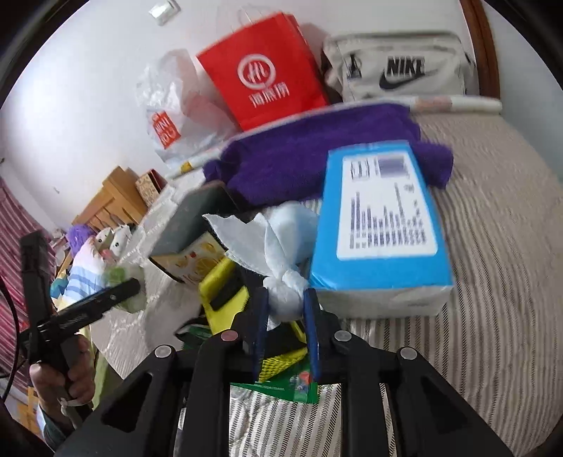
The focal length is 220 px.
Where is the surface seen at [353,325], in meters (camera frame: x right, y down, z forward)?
(0.053, 0.068, 0.156)

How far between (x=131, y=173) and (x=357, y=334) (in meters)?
1.134

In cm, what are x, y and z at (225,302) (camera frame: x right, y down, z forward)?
(-5.3, 5.5, 17.8)

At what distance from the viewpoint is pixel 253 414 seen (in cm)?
13.4

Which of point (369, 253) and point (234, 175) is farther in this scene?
point (234, 175)

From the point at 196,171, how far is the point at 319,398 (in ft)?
1.877

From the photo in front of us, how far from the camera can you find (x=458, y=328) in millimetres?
115

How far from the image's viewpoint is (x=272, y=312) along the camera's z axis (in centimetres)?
10.7

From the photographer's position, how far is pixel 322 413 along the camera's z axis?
0.120 metres

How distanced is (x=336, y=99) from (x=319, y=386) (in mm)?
555

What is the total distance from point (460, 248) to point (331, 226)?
12.9cm

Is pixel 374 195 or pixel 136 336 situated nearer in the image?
pixel 374 195

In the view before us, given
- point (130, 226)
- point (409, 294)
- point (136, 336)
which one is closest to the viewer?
point (409, 294)

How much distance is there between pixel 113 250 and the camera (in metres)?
0.971

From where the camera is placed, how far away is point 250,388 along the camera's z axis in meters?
0.145

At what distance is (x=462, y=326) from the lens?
0.372ft

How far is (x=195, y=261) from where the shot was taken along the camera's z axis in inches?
8.10

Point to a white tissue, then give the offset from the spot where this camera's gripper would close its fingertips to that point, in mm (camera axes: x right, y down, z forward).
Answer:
(281,246), offset (-4, -32, 17)
